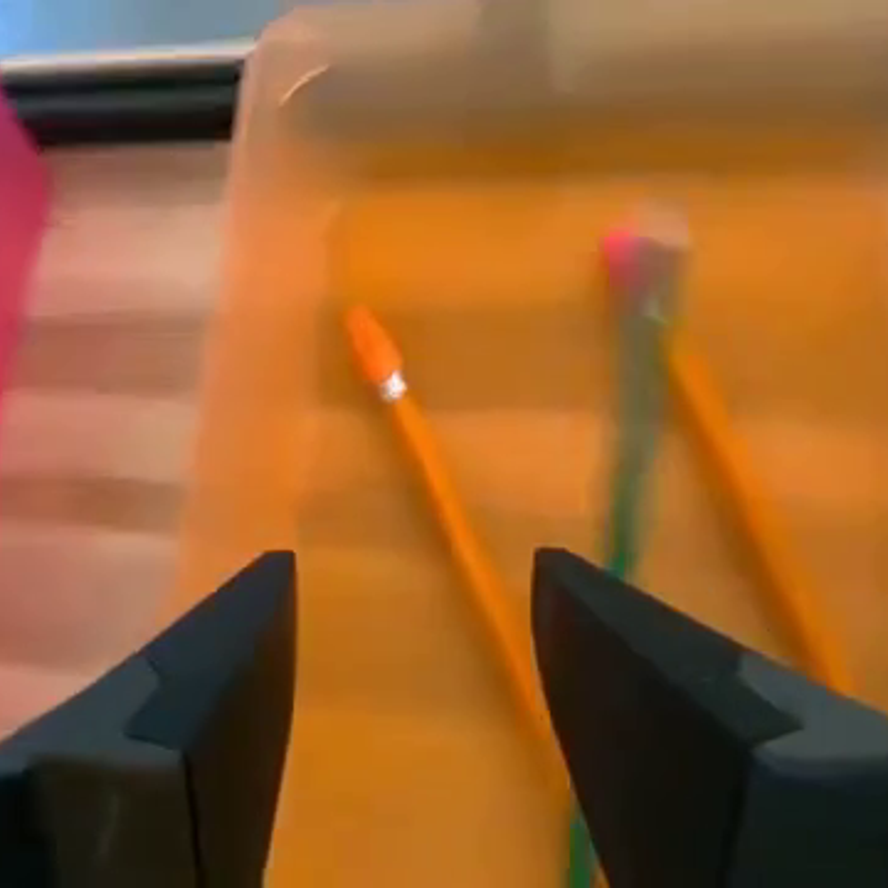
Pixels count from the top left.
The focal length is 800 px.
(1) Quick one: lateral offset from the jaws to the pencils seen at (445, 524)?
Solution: 0.7 in to the right
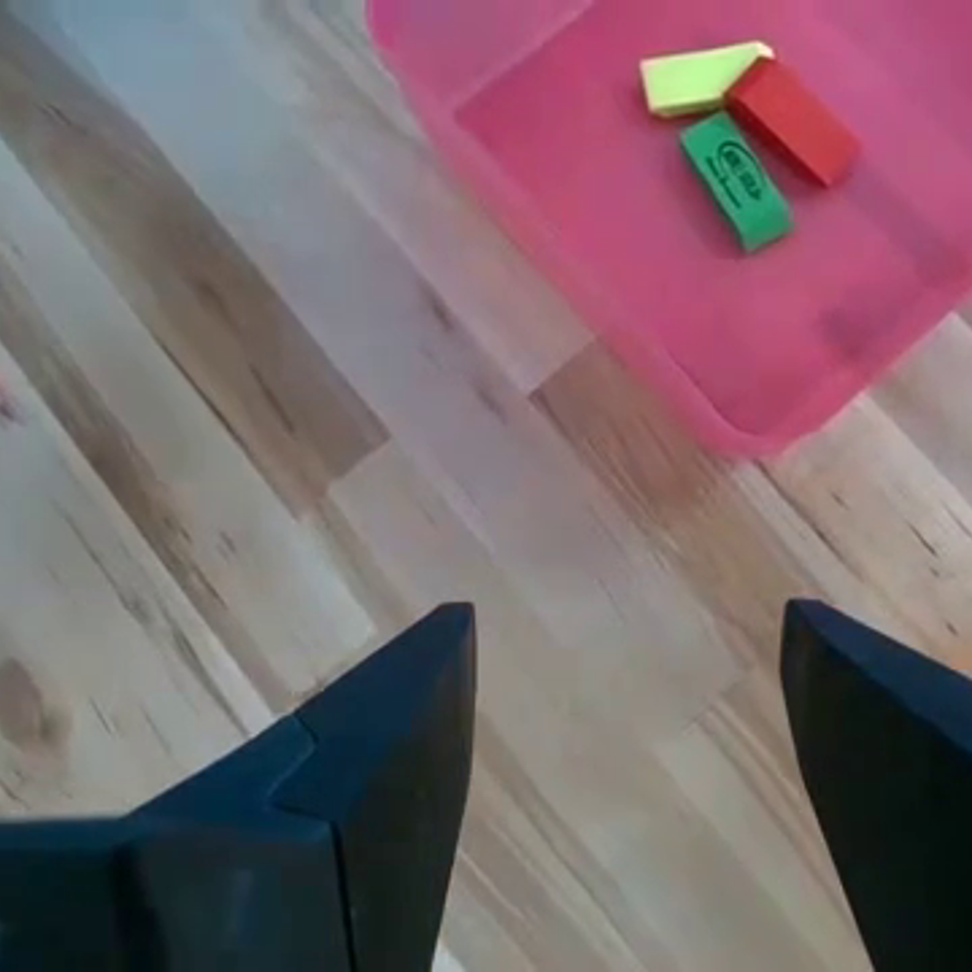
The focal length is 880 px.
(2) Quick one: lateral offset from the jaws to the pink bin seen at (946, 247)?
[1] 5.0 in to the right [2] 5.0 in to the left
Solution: [1] 5.0 in to the right
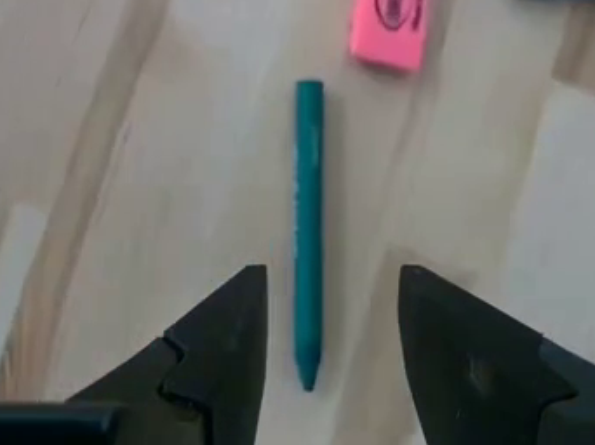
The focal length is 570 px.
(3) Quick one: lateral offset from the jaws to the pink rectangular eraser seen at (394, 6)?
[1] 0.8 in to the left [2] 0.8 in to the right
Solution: [2] 0.8 in to the right
